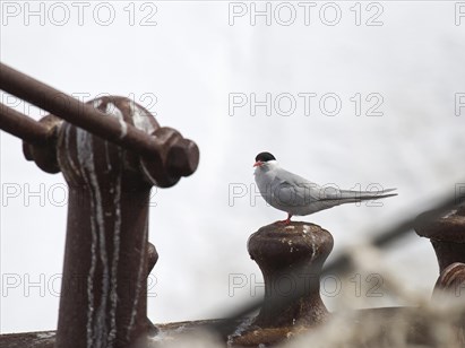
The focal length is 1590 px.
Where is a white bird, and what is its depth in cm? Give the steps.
Location: (302, 190)
Edges: (255, 180), (394, 196)
Size in pixels = √((394 − 255)² + (196 − 180)²) = 140 px
Physical size ≈ 35.0 cm
Depth = focal length × physical size / size in pixels = 1590 × 35.0 / 140 = 397.5 cm
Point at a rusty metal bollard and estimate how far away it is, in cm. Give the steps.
Location: (291, 272)
Edges: (291, 223), (291, 327)
Size in pixels = 327 − 223 = 104 px
Physical size ≈ 22.7 cm
Depth = focal length × physical size / size in pixels = 1590 × 22.7 / 104 = 347.0 cm
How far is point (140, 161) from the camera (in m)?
2.686
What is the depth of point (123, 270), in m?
2.717
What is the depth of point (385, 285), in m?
2.901
